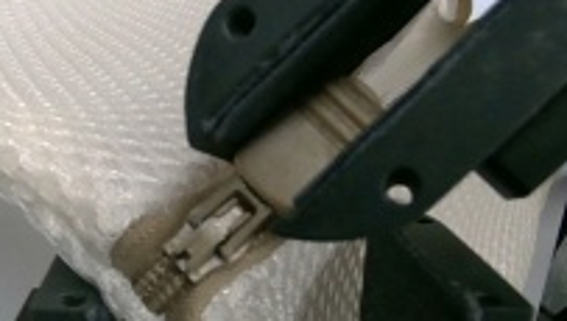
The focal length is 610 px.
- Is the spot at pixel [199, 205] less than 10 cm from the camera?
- Yes
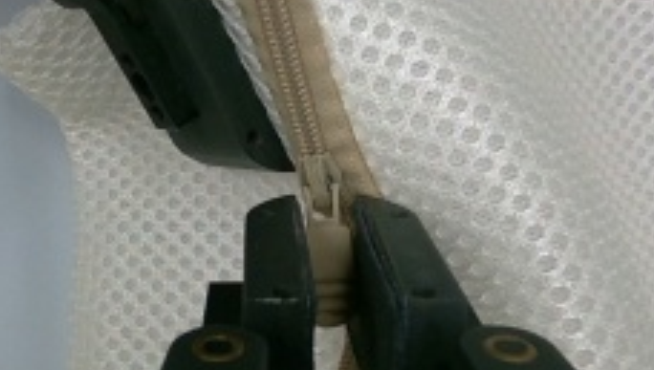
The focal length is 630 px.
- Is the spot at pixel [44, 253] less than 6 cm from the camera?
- No
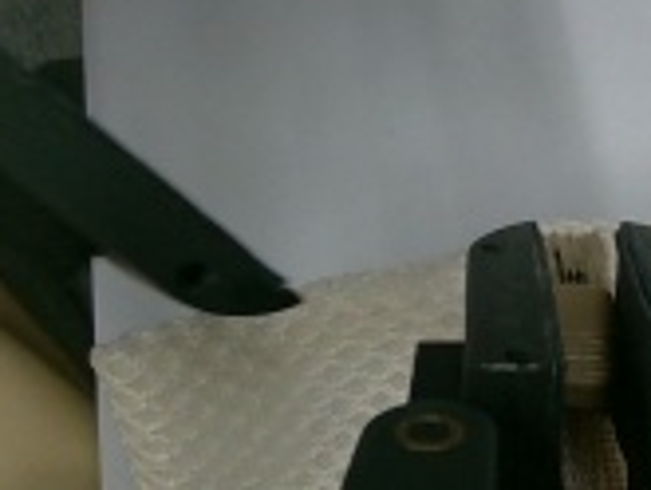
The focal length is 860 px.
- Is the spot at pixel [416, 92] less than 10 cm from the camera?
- No
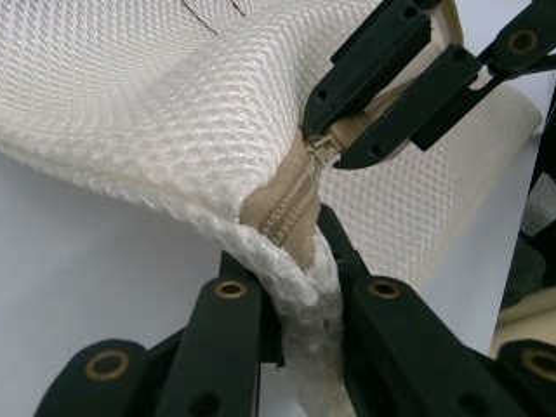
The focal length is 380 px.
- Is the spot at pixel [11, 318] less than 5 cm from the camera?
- No
